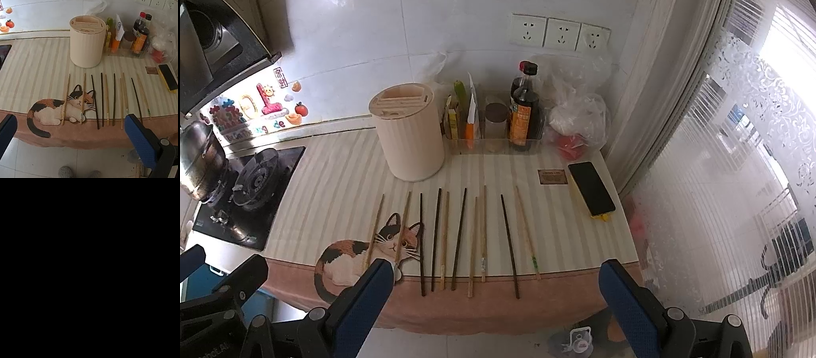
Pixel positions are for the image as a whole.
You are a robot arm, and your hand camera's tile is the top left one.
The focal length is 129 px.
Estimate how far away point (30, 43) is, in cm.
66.8
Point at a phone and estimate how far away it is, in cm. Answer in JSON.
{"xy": [168, 76], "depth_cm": 46.2}
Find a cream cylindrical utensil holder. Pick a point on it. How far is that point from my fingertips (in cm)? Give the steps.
Where the fingertips would meet: pixel (70, 110), depth ≈ 13.1 cm
Cream cylindrical utensil holder: pixel (87, 41), depth ≈ 43.6 cm
Ahead = object depth − fingertip depth = 43.6 − 13.1 = 30.5 cm
Right of the fingertips ≈ 6.1 cm
Down from the fingertips ≈ -15.8 cm
Total distance = √(ahead² + right² + down²) = √(30.5² + 6.1² + (-15.8)²) = 34.9 cm
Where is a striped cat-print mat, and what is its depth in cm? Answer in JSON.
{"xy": [32, 69], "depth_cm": 55.6}
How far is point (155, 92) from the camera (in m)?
0.432
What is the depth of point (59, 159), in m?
0.935
